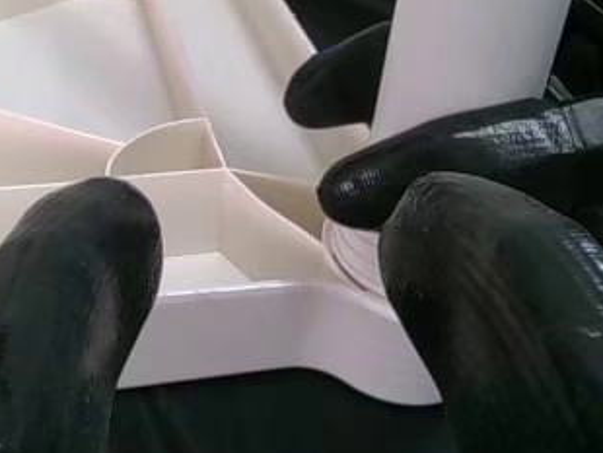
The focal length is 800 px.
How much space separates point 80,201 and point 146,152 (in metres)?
0.147

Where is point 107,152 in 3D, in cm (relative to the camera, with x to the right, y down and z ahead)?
(-5.6, -2.1, 23.1)

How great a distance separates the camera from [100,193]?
0.299 feet

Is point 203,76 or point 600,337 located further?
point 203,76

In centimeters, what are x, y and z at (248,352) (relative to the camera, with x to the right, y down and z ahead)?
(-1.4, 3.3, 21.2)

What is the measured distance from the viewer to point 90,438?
6.8 centimetres

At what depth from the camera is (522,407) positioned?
71 millimetres

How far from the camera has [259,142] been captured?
0.269 m

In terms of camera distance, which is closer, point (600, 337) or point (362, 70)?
point (600, 337)

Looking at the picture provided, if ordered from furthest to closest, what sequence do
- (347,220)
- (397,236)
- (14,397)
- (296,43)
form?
(296,43) → (347,220) → (397,236) → (14,397)

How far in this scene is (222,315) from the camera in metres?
0.201

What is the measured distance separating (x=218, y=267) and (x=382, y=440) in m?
0.065

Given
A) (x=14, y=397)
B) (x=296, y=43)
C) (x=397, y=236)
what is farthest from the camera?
(x=296, y=43)

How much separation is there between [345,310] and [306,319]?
1.3 cm

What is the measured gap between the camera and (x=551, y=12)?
0.531 ft

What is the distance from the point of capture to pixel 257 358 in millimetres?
214

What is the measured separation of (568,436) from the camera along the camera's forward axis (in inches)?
2.58

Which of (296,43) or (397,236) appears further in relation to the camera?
(296,43)

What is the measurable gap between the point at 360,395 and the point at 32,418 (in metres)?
0.158

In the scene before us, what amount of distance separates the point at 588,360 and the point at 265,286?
138 millimetres

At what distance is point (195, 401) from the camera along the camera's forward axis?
208 millimetres

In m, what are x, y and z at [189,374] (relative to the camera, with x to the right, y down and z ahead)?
(-0.029, 0.038, 0.211)

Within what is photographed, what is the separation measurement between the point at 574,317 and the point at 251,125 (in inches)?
8.59
